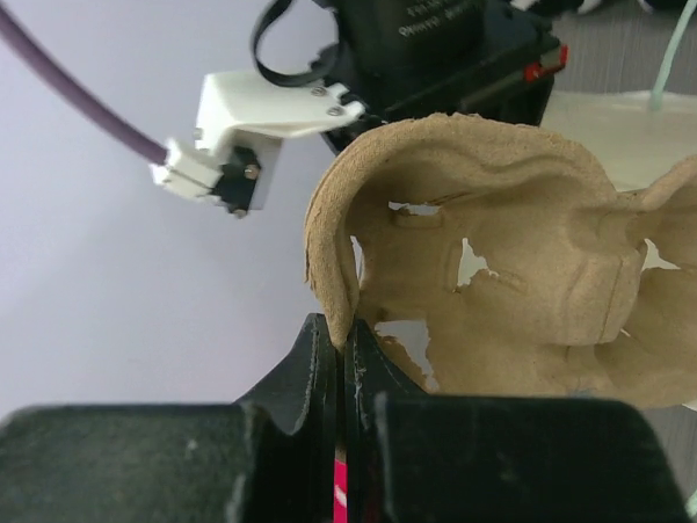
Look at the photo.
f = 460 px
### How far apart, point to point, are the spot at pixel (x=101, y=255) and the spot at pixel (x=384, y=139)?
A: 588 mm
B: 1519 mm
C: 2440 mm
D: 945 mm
A

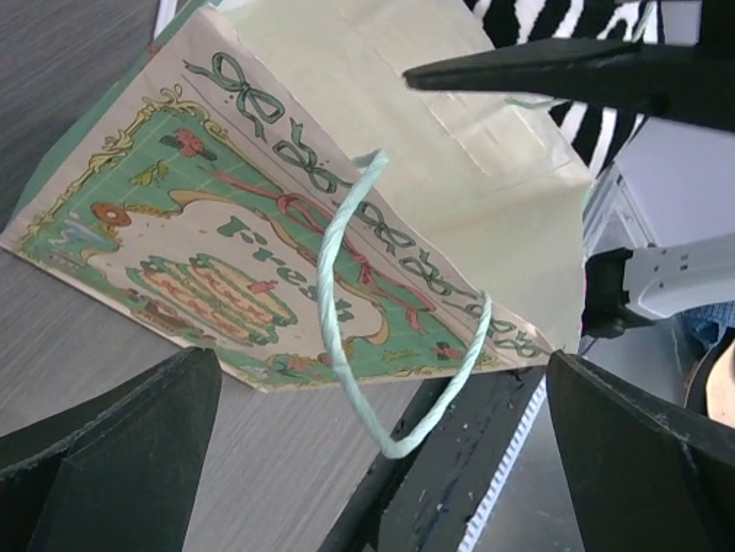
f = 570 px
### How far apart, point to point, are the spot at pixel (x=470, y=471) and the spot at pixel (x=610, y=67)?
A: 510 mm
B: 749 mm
A

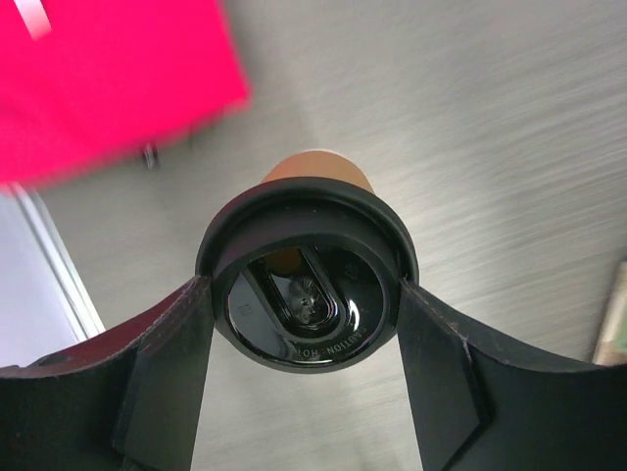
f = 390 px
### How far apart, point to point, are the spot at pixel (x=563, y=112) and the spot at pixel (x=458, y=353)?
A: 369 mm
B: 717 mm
A

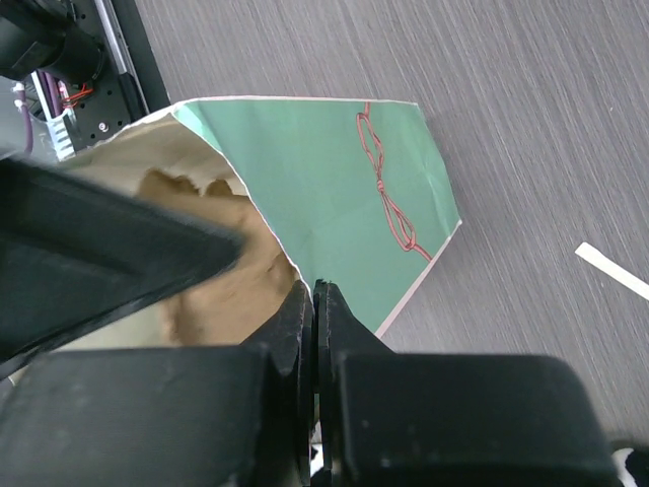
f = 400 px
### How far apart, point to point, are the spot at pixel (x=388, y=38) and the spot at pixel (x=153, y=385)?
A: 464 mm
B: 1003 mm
A

